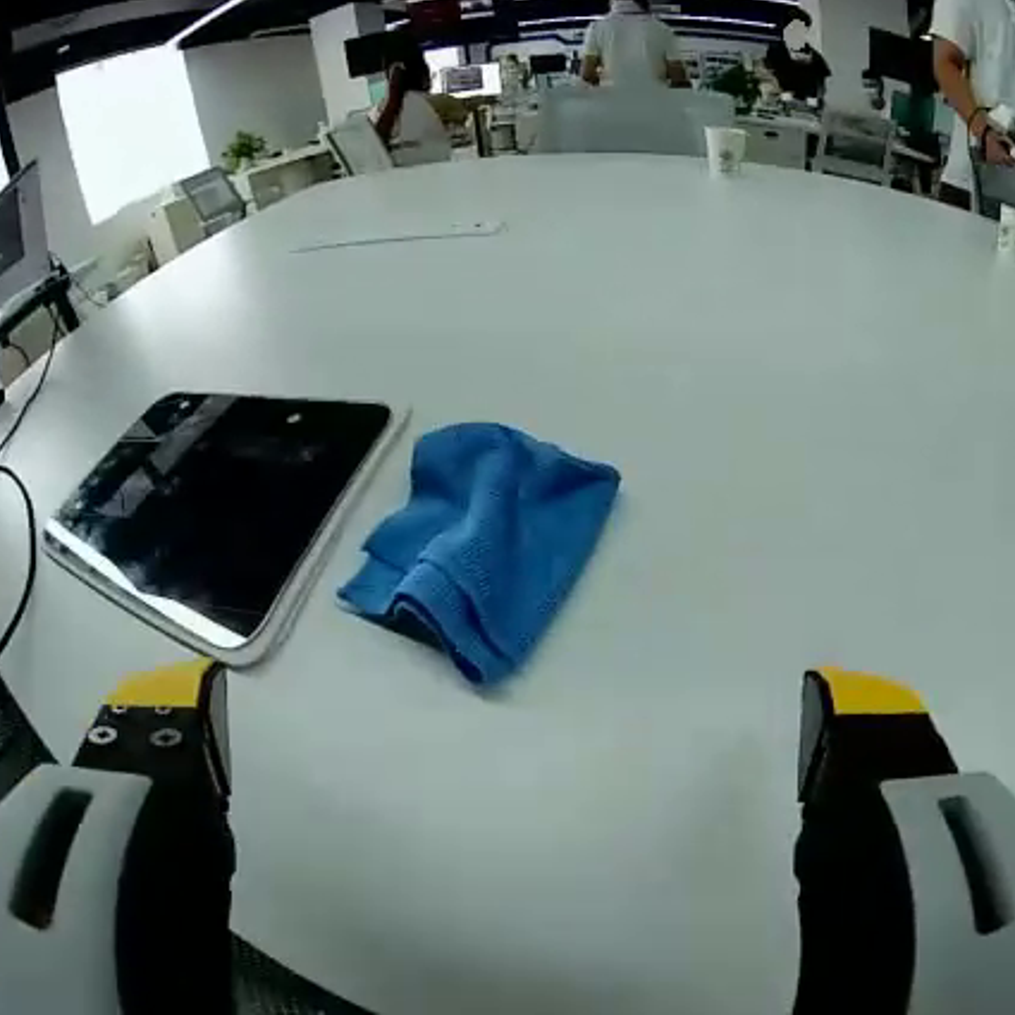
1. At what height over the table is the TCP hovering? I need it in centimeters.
I'd estimate 3.4 cm.
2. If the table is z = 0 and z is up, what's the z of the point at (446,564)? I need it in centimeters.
Its height is 2.9 cm.
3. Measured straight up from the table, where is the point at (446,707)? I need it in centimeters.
Its height is 0.0 cm.
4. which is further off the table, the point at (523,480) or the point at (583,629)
The point at (523,480) is higher.
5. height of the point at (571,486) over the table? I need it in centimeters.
It's 1.6 cm up.
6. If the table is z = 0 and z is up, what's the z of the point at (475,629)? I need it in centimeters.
Its height is 1.7 cm.
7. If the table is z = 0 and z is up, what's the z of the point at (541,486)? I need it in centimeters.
Its height is 1.9 cm.
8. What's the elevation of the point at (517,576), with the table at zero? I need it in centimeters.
It's 1.5 cm up.
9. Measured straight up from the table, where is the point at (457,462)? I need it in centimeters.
Its height is 2.3 cm.
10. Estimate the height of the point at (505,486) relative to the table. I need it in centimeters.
Its height is 2.4 cm.
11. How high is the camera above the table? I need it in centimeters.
The camera is at 15.9 cm.
